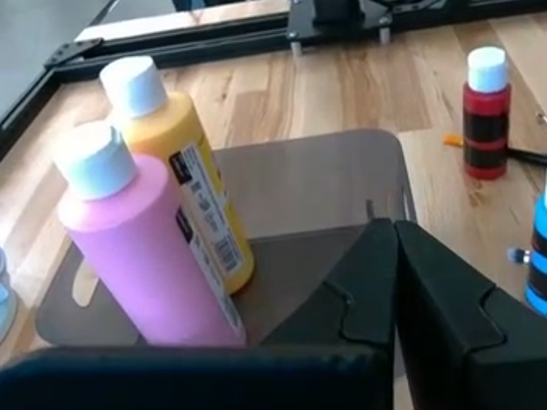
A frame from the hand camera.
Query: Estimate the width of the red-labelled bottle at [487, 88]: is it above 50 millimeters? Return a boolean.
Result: False
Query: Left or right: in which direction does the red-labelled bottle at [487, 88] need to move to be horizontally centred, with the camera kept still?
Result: Left.
